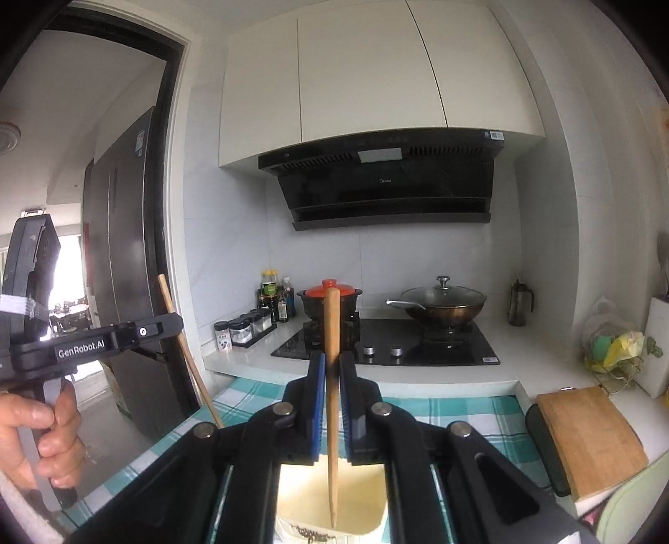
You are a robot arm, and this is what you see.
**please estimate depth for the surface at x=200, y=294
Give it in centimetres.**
The camera is 85.0 cm from the surface at x=200, y=294.

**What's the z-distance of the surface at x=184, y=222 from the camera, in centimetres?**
76.3 cm or so.

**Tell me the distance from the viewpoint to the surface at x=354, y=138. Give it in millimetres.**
Estimated at 747 mm.

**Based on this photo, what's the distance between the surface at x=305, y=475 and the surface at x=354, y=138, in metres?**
Around 0.902 m, point to point.

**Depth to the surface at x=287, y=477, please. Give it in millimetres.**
It's 307 mm away.

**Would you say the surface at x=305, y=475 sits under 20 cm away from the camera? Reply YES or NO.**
NO

